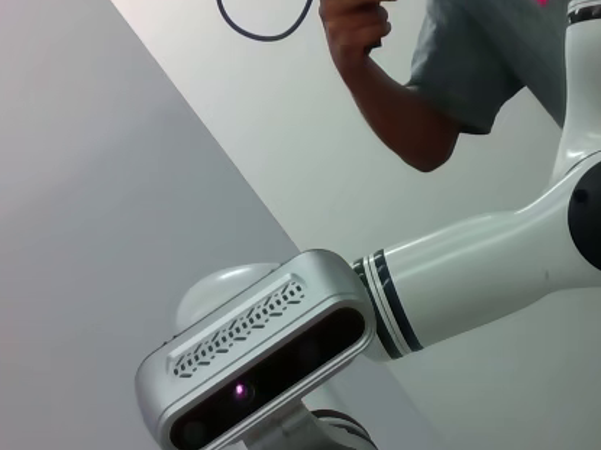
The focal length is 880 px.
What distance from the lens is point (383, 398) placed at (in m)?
0.80

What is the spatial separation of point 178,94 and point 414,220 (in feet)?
4.98

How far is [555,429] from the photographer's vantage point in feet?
7.69

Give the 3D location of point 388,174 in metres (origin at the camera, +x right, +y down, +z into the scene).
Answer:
(0.235, -0.135, 2.347)

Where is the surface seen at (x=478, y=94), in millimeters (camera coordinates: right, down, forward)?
(201, -147, 998)

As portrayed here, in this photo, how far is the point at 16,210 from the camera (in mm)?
875

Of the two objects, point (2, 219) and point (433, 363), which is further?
point (433, 363)

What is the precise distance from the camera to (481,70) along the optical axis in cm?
98.2

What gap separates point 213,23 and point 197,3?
80mm

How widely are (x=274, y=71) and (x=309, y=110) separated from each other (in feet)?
0.49

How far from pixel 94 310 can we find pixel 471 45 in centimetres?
49.0

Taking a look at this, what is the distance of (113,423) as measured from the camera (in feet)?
2.73

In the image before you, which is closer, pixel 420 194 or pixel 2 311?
pixel 2 311

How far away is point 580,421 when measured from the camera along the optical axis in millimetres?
2339

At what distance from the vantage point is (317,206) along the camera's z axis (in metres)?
2.36

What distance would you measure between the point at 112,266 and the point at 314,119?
1592mm

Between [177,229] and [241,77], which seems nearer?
[177,229]

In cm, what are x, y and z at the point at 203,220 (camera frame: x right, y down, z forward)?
(-9.3, -0.4, 84.6)

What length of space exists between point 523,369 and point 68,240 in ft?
5.77

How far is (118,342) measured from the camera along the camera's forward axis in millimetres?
843

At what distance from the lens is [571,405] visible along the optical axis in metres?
2.35
